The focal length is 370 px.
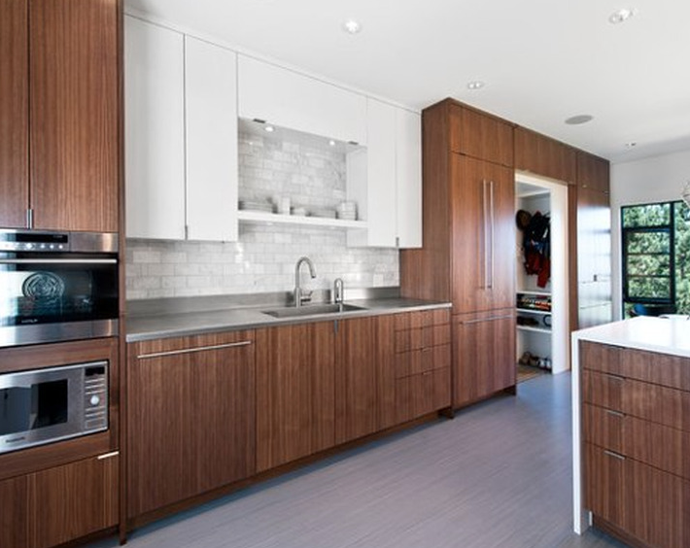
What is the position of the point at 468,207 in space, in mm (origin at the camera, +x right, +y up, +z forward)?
(1079, 583, 3237)

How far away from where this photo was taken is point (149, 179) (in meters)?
2.07

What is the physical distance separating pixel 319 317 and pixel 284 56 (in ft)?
5.74

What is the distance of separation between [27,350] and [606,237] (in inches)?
237

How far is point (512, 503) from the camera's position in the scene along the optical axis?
2034 millimetres

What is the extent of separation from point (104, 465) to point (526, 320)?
4732mm

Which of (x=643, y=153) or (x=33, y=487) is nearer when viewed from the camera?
(x=33, y=487)

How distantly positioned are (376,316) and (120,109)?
6.29 feet

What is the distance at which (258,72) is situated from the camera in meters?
2.43

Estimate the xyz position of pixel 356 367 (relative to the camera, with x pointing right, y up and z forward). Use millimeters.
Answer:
(75, -643, 2547)

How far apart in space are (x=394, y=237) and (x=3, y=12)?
8.43 feet

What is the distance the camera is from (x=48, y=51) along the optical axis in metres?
1.54

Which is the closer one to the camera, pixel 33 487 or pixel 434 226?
pixel 33 487

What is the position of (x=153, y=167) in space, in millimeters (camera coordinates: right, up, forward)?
(-1091, 606, 2076)

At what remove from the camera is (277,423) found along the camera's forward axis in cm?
221

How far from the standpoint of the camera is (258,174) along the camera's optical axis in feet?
9.13

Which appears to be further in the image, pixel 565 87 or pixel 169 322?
pixel 565 87

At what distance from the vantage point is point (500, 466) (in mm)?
2419

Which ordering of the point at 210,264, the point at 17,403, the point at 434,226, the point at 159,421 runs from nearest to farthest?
the point at 17,403
the point at 159,421
the point at 210,264
the point at 434,226

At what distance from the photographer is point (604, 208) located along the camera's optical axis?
4.98m

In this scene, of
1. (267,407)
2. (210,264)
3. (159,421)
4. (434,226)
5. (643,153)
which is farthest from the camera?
(643,153)

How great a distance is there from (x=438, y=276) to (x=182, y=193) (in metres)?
2.09

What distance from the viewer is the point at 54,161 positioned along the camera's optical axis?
1.56m
